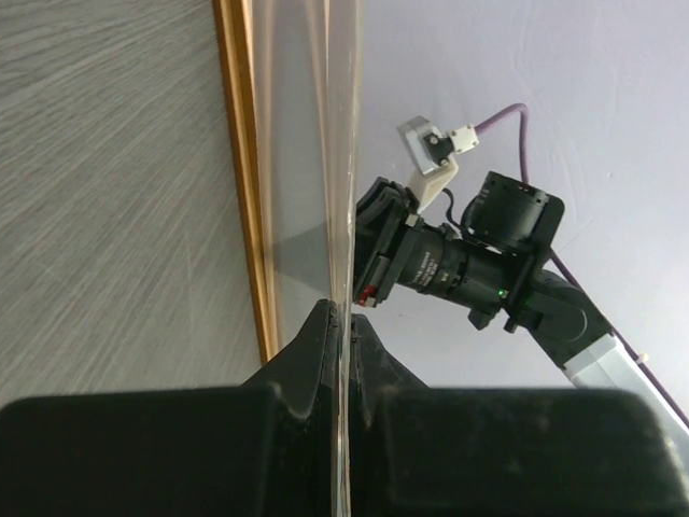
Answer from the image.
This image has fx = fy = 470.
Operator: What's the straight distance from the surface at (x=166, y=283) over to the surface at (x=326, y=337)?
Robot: About 17.0 cm apart.
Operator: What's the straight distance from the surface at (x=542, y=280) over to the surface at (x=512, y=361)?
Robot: About 35.0 cm apart.
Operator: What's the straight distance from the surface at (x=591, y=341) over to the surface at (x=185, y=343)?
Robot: About 34.7 cm apart.
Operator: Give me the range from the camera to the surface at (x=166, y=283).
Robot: Looks like 25.2 cm.
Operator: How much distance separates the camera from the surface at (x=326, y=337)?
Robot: Around 11.0 cm.
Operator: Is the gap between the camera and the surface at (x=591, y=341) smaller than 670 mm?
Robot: Yes
